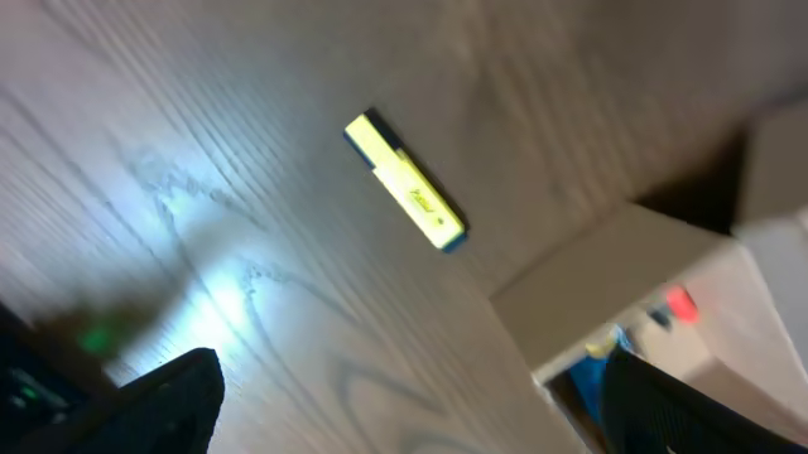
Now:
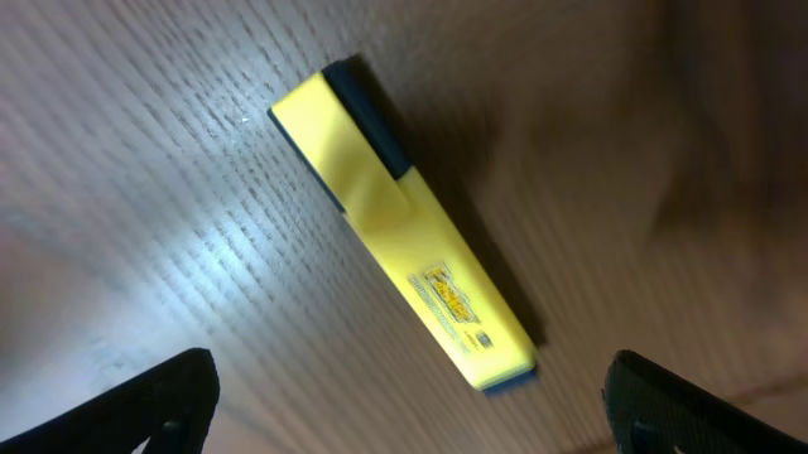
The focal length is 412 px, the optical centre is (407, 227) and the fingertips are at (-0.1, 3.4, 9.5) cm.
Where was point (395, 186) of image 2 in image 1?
[395, 155]
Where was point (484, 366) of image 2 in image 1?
[441, 234]
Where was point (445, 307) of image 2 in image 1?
[420, 205]
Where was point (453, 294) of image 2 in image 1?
[423, 199]
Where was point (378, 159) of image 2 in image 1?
[387, 145]
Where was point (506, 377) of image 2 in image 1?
[453, 239]
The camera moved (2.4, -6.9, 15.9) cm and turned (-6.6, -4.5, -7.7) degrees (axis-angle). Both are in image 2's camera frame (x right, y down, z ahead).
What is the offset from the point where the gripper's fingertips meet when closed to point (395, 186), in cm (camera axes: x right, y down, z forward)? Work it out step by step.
In image 1: (395, 155)
Lens distortion: small
Without the rotation = (395, 155) rotated by (6.6, 4.5, 7.7) degrees = (441, 106)
Shift in y = 106 - 186 = -80 px
Pixels from centre = 106 - 227 = -121 px
Depth = (focal length * move down - pixels from centre * move ahead) / shift = (412 * (-6.9) - (-121) * 15.9) / (-80) = (-2842.8 - (-1923.9)) / (-80) = -918.9 / (-80) = 11.5 cm
Right of the camera = (x - centre x) * depth / focal length = (395 - 407) * 11.5 / 412 = -0.3 cm
Down from the camera = (y - centre y) * depth / focal length = (186 - 227) * 11.5 / 412 = -1.1 cm
From the fingertips = (right, down, depth) - fingertips = (-0.3, -1.1, 11.5) - (-0.1, 3.4, 9.5) = (-0.2, -4.5, 2.0) cm
Between the fingers? no
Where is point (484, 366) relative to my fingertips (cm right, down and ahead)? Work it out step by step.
In image 1: (441, 234)
Lens distortion: small
Without the rotation = (441, 234) rotated by (6.6, 4.5, 7.7) degrees = (476, 193)
Shift in y = 193 - 366 = -173 px
Pixels from centre = 193 - 227 = -34 px
Depth = (focal length * move down - pixels from centre * move ahead) / shift = (412 * (-6.9) - (-34) * 15.9) / (-173) = (-2842.8 - (-540.6)) / (-173) = -2302.2 / (-173) = 13.3 cm
Right of the camera = (x - centre x) * depth / focal length = (484 - 407) * 13.3 / 412 = 2.5 cm
Down from the camera = (y - centre y) * depth / focal length = (366 - 227) * 13.3 / 412 = 4.5 cm
From the fingertips = (right, down, depth) - fingertips = (2.5, 4.5, 13.3) - (-0.1, 3.4, 9.5) = (2.6, 1.1, 3.8) cm
Between the fingers? no
